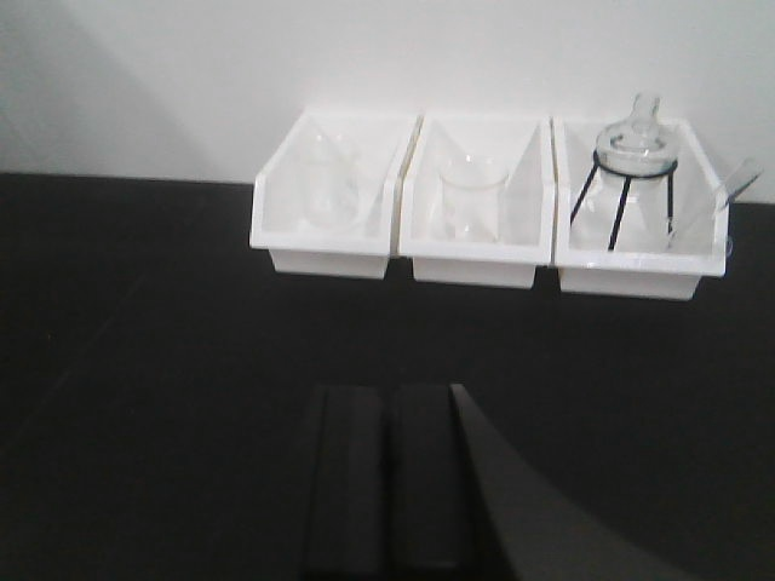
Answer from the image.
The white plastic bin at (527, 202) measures 150 millimeters across.
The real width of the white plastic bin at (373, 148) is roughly 156 millimeters.
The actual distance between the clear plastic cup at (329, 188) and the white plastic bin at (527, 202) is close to 259 millimeters.
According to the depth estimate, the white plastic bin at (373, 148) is 783 millimeters from the camera.
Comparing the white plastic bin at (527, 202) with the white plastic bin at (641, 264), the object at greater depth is the white plastic bin at (527, 202).
